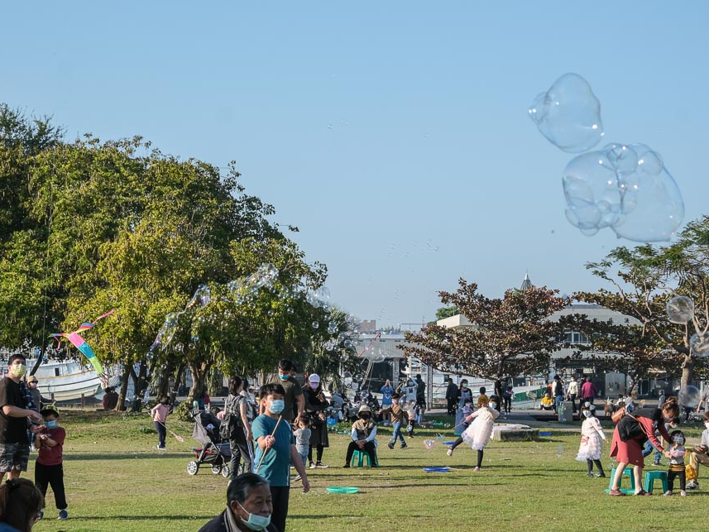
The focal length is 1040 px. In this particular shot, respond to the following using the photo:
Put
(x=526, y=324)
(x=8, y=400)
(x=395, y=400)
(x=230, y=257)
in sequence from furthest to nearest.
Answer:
(x=526, y=324), (x=230, y=257), (x=395, y=400), (x=8, y=400)

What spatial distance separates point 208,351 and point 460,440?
13.6m

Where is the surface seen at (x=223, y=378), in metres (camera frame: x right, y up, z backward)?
(-7.16, -6.16, -57.11)

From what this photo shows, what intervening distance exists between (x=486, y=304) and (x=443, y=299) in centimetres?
176

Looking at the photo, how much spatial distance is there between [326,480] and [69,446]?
958 centimetres

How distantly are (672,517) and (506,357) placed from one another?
98.7ft

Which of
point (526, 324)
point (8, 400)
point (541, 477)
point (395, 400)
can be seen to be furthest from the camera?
point (526, 324)

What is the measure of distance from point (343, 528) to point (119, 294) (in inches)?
819

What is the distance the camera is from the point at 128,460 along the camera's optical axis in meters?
19.1

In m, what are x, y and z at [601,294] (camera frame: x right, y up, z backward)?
(8.92, -1.01, -37.77)

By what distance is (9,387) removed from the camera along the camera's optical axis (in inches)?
401

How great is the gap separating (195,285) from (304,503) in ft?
61.9

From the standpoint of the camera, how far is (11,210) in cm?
3654

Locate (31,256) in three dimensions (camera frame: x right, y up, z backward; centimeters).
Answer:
(-1078, 33, -3477)

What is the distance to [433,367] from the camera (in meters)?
41.9

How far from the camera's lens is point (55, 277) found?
34.4 meters

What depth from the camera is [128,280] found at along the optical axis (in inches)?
1197

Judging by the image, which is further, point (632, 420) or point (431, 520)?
point (632, 420)

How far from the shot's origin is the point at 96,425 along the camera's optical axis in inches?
1143

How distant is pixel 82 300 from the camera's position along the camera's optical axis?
105ft

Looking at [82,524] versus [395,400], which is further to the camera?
[395,400]

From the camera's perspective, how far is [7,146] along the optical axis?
3944 cm

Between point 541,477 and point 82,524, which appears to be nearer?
point 82,524
